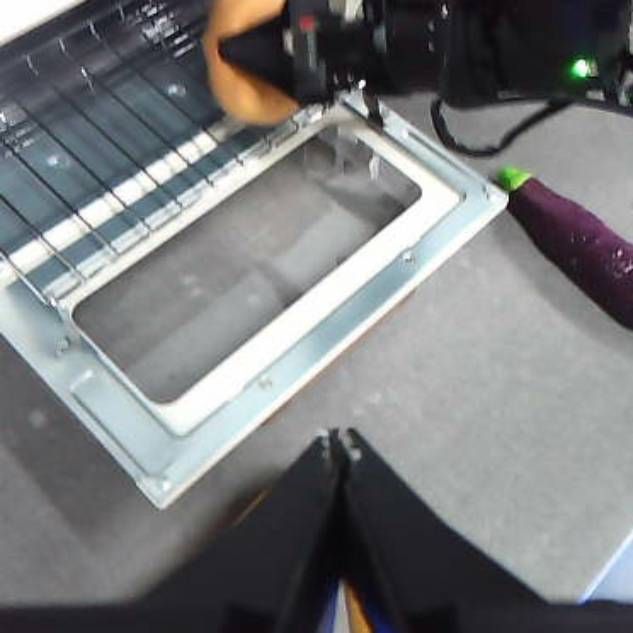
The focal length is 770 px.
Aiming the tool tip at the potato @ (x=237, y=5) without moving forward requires 6 centimetres to the left and 7 centimetres up.
